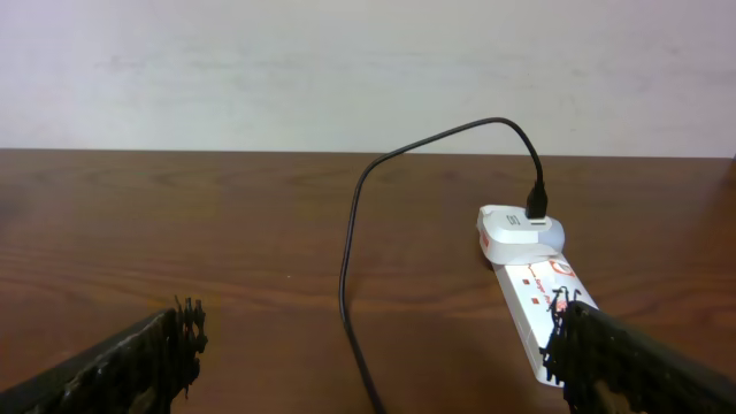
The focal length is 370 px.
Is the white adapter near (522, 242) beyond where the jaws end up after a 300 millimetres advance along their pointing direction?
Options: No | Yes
No
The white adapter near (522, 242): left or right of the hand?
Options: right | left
right
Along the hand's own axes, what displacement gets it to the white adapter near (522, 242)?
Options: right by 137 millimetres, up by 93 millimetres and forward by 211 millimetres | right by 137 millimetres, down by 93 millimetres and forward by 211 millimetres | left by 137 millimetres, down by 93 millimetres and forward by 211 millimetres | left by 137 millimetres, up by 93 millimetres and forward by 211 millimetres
right by 137 millimetres, down by 93 millimetres and forward by 211 millimetres
